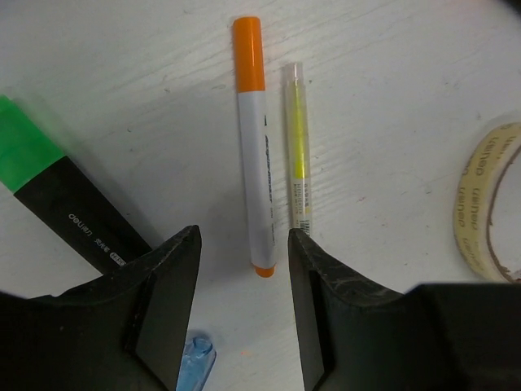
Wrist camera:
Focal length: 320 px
- the orange-capped highlighter near x=248, y=60 grasp width: 1.3 cm
- the orange-capped highlighter near x=248, y=60 measured length: 12.5 cm
- distance between the orange-capped highlighter near x=248, y=60 and the yellow pen near x=294, y=79: 2.4 cm
